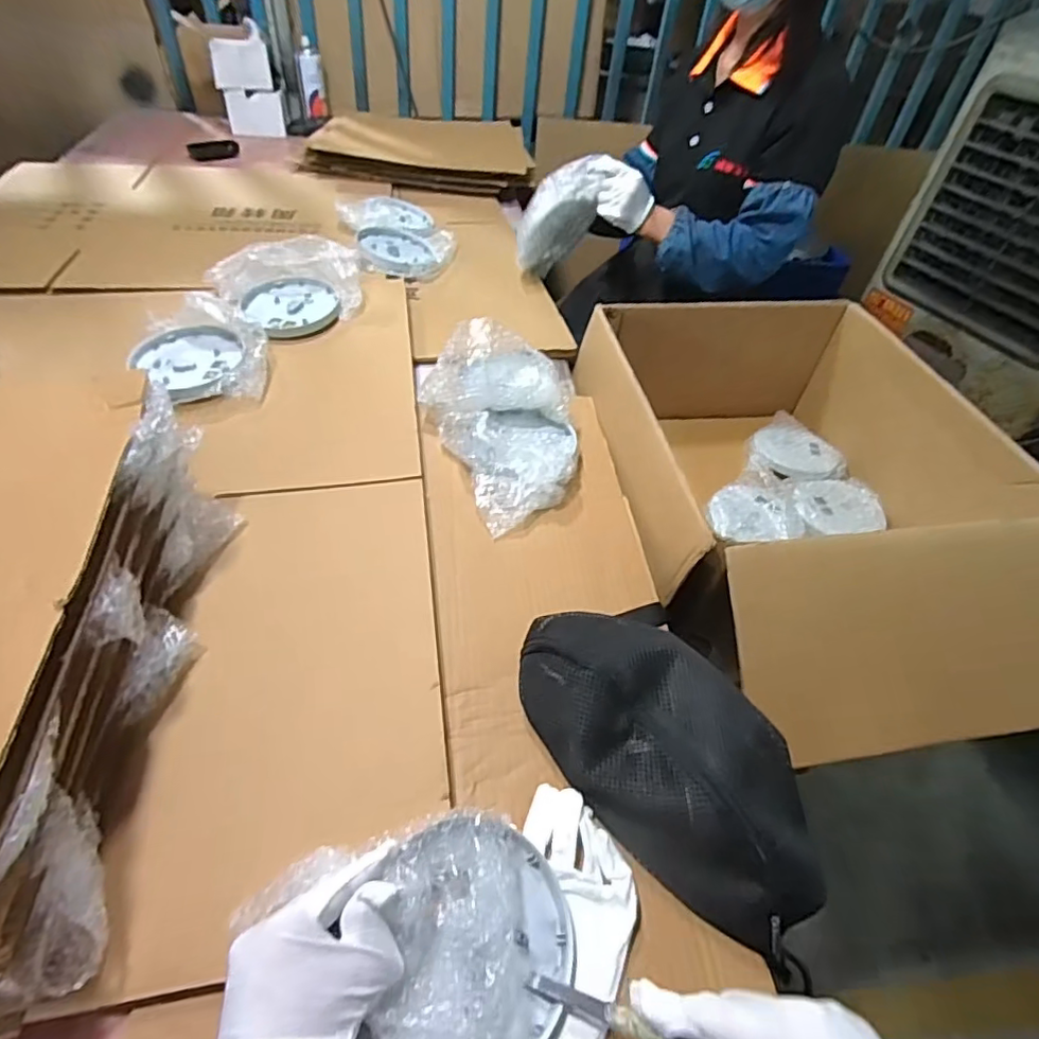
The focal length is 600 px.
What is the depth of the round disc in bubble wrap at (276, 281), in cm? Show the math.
Edge pixels: (208, 282), (359, 258)
Actual size: about 21.6 cm
Apparent size = sqrt((359 - 208)^2 + (282 - 258)^2) = 153 px
Distance from the camera = focal length * actual size / apparent size = 600 * 21.6 / 153 = 84.7 cm
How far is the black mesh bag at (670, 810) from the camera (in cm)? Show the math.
Edge pixels: (533, 620), (821, 908)
Actual size: about 32.0 cm
Apparent size = sqrt((821 - 533)^2 + (908 - 620)^2) = 407 px
Distance from the camera = focal length * actual size / apparent size = 600 * 32.0 / 407 = 47.2 cm
